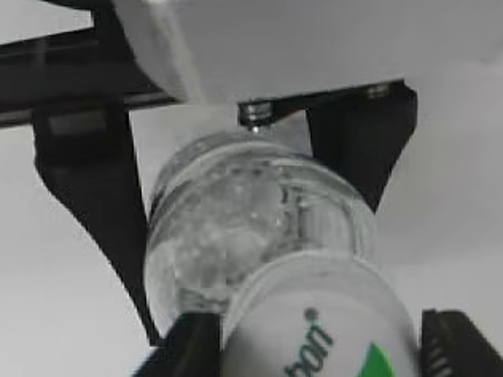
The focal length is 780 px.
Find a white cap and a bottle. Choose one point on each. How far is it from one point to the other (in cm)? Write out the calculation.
White cap: pixel (319, 357), depth ~ 10.8 cm
Bottle: pixel (258, 236), depth ~ 17.6 cm
Offset in the image plane ~ 2.0 cm
Depth offset = 17.6 - 10.8 = 6.8 cm
Distance = sqrt(offset in the image plane**2 + depth offset**2) = sqrt(2.0**2 + 6.8**2) = 7.1 cm
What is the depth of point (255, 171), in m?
0.181
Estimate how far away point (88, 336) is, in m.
0.285
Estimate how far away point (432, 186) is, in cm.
28.7
